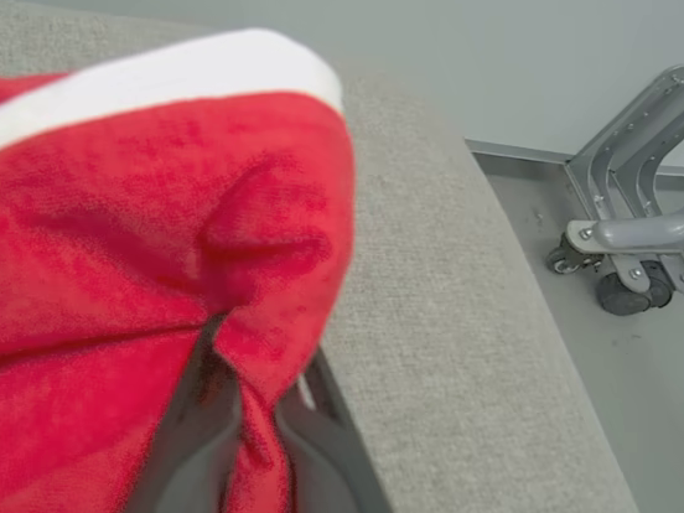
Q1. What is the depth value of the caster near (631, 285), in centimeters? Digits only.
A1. 72.0

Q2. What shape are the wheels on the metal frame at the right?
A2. Round

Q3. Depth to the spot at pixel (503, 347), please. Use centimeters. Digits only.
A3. 21.4

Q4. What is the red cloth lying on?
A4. The red cloth is lying on a grey fabric-covered surface.

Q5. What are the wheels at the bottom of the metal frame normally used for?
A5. They let the frame be rolled across the floor.

